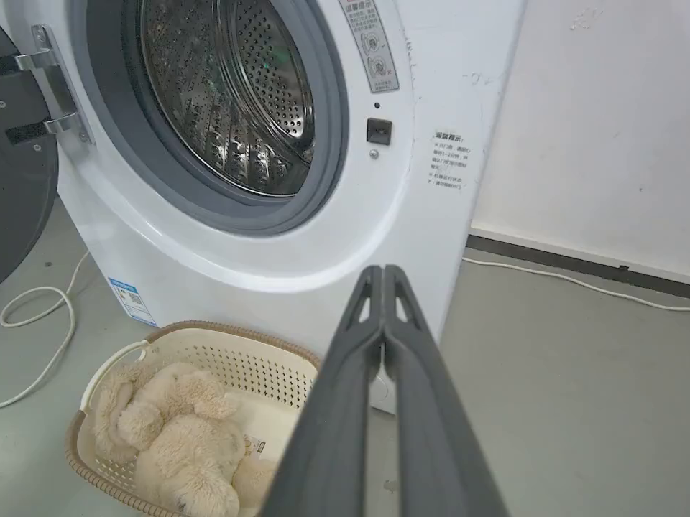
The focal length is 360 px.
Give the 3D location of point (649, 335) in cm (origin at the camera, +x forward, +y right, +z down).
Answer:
(70.2, 65.8, 16.8)

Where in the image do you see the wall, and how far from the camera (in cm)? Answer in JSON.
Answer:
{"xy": [671, 129], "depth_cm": 60.3}

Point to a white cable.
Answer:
[70,329]

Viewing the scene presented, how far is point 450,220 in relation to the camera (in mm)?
318

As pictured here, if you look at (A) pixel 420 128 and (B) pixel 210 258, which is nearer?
(A) pixel 420 128

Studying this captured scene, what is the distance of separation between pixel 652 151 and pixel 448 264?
623 millimetres

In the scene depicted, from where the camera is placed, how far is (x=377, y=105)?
302 millimetres

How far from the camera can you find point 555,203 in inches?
30.57

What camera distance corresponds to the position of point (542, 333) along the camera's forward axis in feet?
2.377

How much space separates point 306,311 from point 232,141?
256mm

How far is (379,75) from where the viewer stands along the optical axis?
287 millimetres

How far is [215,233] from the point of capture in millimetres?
499

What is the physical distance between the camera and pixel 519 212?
0.825 meters

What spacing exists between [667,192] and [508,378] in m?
0.513

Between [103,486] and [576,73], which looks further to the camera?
[576,73]

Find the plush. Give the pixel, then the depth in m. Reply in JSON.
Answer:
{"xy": [182, 439], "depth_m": 0.456}

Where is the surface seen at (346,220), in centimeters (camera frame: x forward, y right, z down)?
(39.1, 0.2, -4.3)

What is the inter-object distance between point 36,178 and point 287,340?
0.385 meters

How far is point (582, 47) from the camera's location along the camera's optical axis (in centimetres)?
59.2

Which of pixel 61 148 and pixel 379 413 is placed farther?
pixel 379 413
